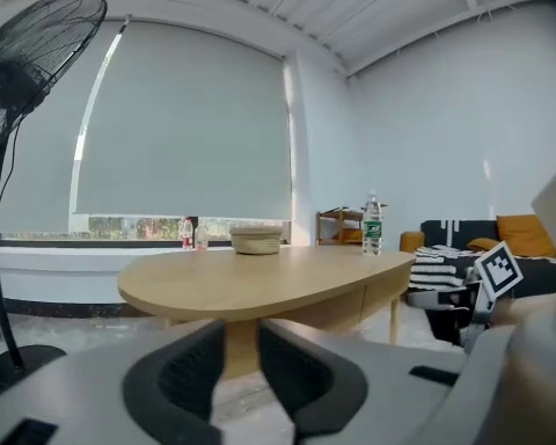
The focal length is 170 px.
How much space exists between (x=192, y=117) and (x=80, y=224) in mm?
1232

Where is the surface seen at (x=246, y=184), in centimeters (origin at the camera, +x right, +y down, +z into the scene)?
(-27.2, -33.4, 151.1)

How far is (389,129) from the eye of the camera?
6.867 feet

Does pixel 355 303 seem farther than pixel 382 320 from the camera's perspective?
No

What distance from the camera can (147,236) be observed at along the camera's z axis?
1.109m

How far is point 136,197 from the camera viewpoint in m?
0.971

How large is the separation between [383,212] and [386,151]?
0.798 metres

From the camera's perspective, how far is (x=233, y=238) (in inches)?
23.94

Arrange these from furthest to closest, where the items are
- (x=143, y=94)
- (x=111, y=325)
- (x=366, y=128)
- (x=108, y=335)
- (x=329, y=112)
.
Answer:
(x=366, y=128) → (x=329, y=112) → (x=143, y=94) → (x=111, y=325) → (x=108, y=335)

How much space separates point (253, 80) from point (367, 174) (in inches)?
72.54

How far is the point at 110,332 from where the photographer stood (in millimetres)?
580

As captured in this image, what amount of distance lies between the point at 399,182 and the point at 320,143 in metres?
1.128

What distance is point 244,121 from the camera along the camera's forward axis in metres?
1.529

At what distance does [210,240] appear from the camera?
1396 millimetres

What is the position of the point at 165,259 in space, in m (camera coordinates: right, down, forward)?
(-0.328, 0.107, 0.440)

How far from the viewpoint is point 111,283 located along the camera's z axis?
71.1cm

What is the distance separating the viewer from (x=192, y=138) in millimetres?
1232

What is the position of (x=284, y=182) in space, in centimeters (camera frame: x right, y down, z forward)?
(6.9, -40.3, 177.6)

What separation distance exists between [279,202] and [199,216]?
79.0cm

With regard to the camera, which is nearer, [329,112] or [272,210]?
[272,210]

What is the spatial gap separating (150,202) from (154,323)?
0.822m

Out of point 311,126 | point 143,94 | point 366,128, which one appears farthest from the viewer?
point 366,128

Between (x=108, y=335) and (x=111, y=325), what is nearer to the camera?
(x=108, y=335)
